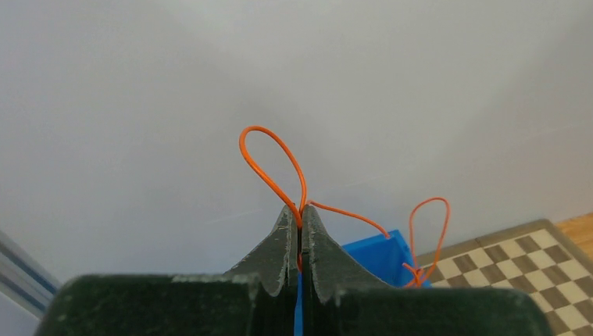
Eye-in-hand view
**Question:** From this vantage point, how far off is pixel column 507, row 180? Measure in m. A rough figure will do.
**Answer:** About 0.51 m from the camera.

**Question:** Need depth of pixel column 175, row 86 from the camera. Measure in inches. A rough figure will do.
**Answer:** Roughly 12 in.

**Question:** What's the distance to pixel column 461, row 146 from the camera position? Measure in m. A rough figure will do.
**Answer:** 0.44 m or so.

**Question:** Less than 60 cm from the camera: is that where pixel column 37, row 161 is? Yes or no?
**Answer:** yes

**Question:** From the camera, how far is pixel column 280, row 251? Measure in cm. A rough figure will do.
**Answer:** It's 9 cm away.

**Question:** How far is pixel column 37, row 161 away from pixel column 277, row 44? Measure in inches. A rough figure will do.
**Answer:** I get 10 in.

